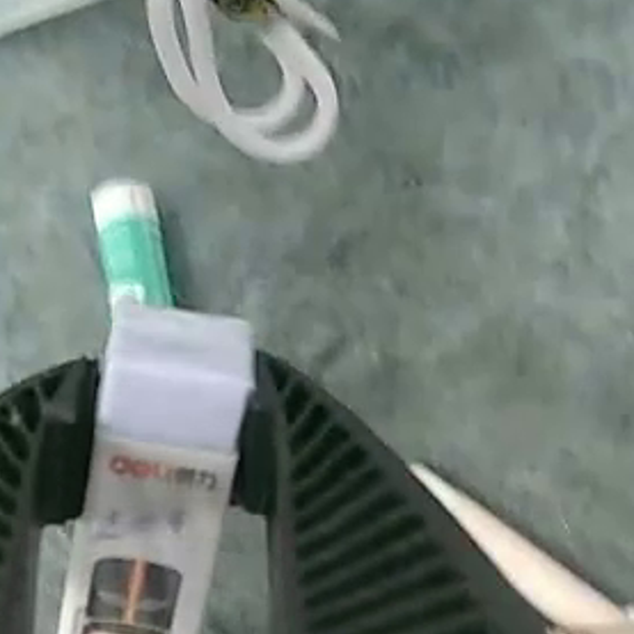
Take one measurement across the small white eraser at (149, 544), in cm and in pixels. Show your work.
Real size: about 1.8 cm
Opposite edges: (73, 531), (215, 557)
Size in pixels = sqrt((215 - 73)^2 + (557 - 531)^2) = 144 px
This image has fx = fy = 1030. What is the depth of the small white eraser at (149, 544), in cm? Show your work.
Depth = focal length * real size / size in pixels = 1030 * 1.8 / 144 = 12.9 cm
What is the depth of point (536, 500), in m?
0.27
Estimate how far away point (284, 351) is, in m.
0.31
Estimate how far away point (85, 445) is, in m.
0.12
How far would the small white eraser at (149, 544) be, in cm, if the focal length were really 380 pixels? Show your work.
Depth = focal length * real size / size in pixels = 380 * 1.8 / 144 = 4.8 cm
